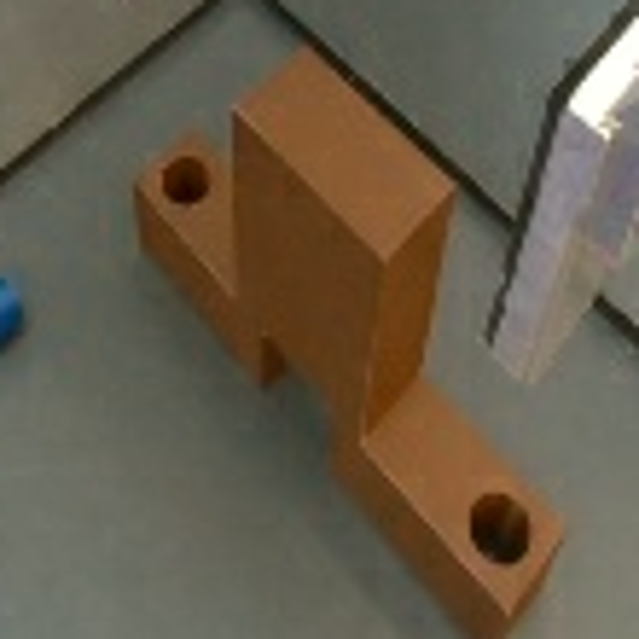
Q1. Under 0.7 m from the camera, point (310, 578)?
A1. yes

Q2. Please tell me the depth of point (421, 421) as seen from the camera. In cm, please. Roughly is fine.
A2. 30 cm

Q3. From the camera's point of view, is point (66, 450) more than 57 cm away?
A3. no

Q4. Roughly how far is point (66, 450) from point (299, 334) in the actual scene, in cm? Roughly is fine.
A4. 9 cm

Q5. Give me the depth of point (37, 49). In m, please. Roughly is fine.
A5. 0.38 m

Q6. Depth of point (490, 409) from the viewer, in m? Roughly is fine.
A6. 0.34 m

